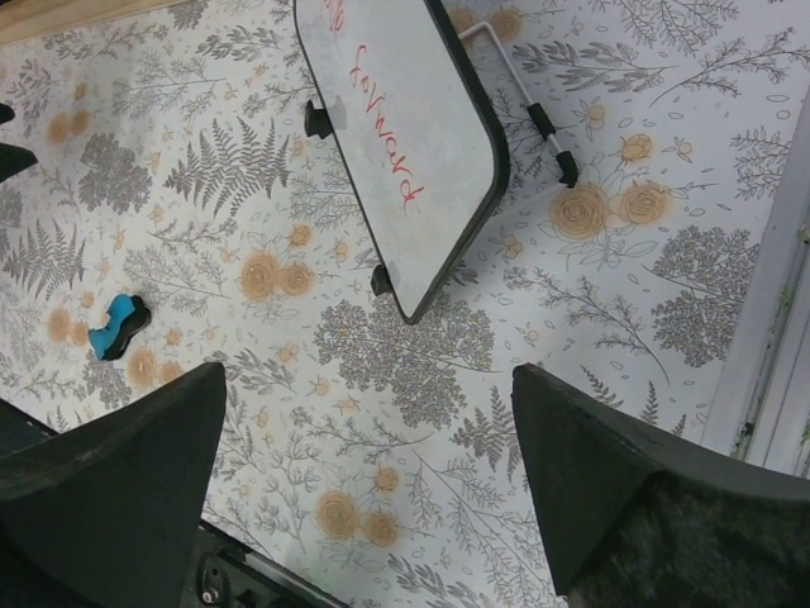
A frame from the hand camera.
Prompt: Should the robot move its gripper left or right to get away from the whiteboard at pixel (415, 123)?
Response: left

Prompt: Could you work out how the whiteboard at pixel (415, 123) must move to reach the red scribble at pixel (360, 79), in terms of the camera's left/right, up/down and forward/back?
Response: left 3.0cm, up 5.1cm, forward 6.8cm

